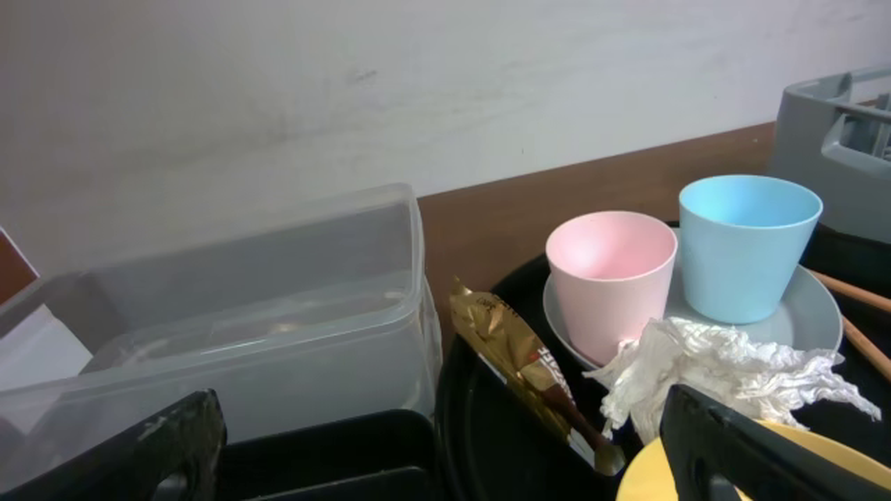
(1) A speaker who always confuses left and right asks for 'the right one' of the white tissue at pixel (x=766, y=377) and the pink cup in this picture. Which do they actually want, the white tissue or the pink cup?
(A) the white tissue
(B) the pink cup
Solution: B
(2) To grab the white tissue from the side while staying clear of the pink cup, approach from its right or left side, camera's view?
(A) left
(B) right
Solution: B
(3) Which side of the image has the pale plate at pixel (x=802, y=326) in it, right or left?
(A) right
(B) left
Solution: A
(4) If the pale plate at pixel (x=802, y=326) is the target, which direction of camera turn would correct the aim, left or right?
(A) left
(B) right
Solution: B
